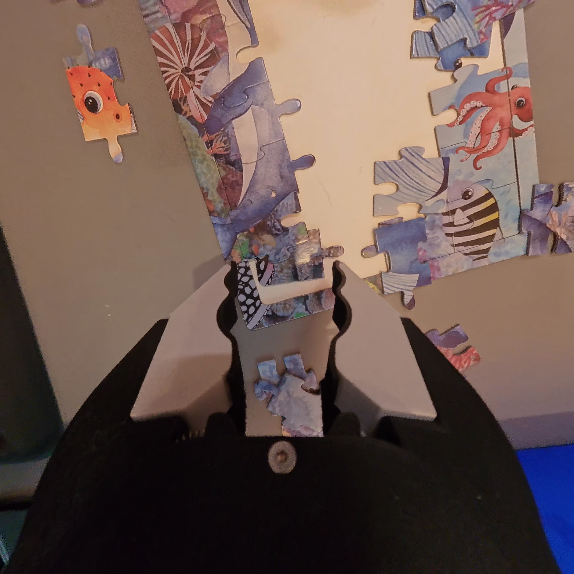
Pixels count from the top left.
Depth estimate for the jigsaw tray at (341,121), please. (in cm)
15.8 centimeters.
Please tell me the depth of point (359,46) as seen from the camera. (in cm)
15.0 centimeters.
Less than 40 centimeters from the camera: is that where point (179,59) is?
Yes.
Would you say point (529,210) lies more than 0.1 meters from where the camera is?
Yes.
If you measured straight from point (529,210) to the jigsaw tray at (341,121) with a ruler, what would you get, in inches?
5.5 inches.
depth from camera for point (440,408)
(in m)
0.063 meters.
